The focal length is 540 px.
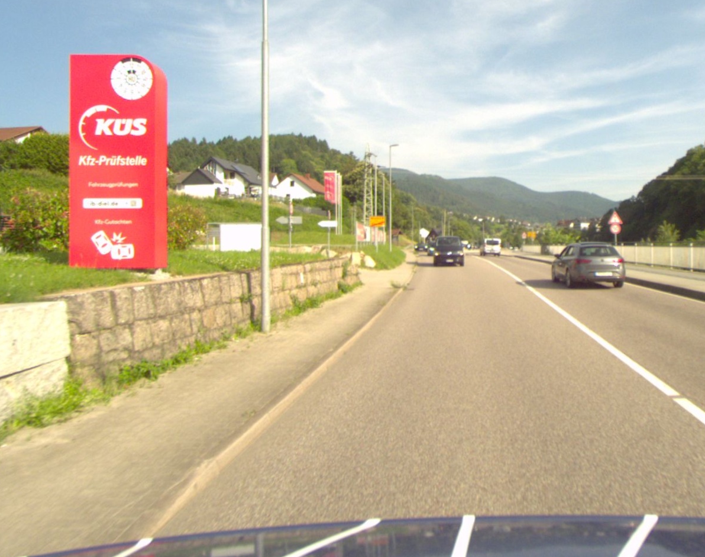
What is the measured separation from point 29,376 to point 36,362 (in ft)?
0.45

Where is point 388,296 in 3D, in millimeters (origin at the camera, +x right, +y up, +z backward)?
(1263, -502, -16058)

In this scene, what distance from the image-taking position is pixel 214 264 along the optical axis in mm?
11351

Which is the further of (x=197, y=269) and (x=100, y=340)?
(x=197, y=269)

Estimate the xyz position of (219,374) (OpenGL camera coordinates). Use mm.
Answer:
(-1470, -1143, -7106)

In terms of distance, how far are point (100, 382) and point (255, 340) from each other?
324 cm

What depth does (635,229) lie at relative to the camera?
96.5 ft

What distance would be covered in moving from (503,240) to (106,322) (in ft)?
175

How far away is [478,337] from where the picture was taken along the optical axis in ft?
29.9

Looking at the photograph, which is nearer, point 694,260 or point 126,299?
point 126,299

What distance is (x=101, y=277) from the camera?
27.8ft

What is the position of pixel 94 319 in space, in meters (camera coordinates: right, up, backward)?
(-2.37, -0.37, -5.94)

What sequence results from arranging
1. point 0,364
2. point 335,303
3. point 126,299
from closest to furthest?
point 0,364 < point 126,299 < point 335,303

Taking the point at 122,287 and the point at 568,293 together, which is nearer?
the point at 122,287

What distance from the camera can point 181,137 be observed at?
932cm

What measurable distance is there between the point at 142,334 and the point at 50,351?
1261mm

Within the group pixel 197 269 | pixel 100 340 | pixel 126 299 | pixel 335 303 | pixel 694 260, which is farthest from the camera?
pixel 694 260

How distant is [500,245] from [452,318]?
1827 inches

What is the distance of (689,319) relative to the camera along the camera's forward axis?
959 centimetres

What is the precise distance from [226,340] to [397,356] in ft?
8.19

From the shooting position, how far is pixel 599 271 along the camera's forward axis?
45.1ft

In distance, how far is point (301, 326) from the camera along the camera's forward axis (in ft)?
34.7

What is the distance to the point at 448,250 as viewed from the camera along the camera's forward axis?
107ft
